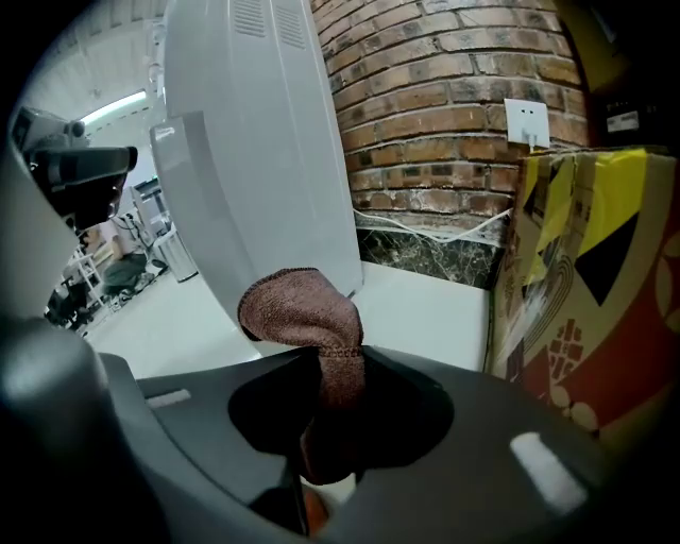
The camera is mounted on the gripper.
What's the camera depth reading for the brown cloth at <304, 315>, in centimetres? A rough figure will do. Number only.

9

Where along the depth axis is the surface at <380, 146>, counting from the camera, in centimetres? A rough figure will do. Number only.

34

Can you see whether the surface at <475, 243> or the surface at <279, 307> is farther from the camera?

surface at <475, 243>

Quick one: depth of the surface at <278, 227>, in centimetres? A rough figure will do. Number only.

22

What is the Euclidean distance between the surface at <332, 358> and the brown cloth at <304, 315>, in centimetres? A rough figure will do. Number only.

3

